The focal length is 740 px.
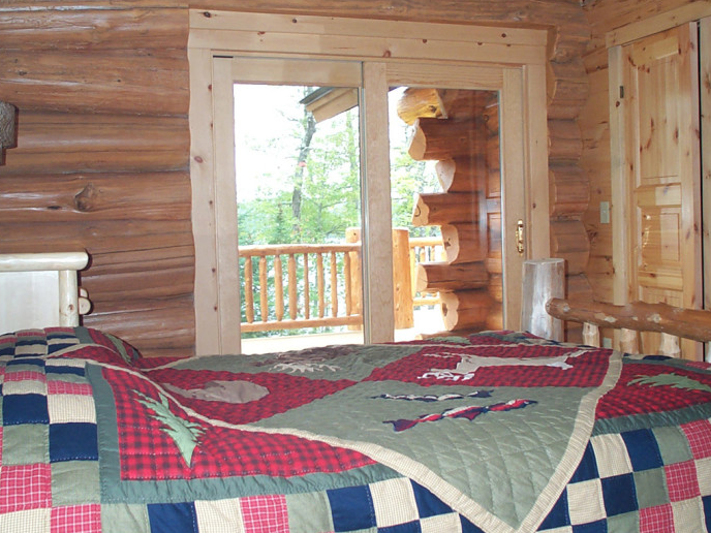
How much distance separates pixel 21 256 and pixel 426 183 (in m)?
2.27

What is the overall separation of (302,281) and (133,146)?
3.56 feet

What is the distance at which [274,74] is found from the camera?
3874 millimetres

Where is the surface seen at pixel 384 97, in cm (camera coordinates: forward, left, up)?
(407, -16, 93)

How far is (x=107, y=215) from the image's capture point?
3605 millimetres

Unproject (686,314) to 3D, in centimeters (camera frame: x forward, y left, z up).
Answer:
(202, -90, -13)

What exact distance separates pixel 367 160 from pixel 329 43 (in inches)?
25.4

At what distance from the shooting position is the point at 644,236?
419cm

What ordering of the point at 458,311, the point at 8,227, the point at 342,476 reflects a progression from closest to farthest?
the point at 342,476
the point at 8,227
the point at 458,311

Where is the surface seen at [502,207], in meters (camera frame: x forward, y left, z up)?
(4.35, -0.87, 0.35)

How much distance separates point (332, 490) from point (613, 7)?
3836 millimetres

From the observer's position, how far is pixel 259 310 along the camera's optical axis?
3874 mm

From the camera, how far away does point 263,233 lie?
3897 millimetres

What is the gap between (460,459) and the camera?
136 centimetres

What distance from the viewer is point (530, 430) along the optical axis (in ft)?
4.79

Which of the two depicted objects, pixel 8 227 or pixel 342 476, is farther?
pixel 8 227

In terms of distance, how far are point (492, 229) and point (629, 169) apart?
84 centimetres

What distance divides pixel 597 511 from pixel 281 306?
265cm

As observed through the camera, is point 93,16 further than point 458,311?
No

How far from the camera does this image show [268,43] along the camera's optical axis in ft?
12.5

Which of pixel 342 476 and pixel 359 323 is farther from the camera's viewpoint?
pixel 359 323

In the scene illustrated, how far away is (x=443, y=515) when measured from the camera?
1.30 m

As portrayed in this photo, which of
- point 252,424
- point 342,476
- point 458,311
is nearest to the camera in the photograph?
point 342,476
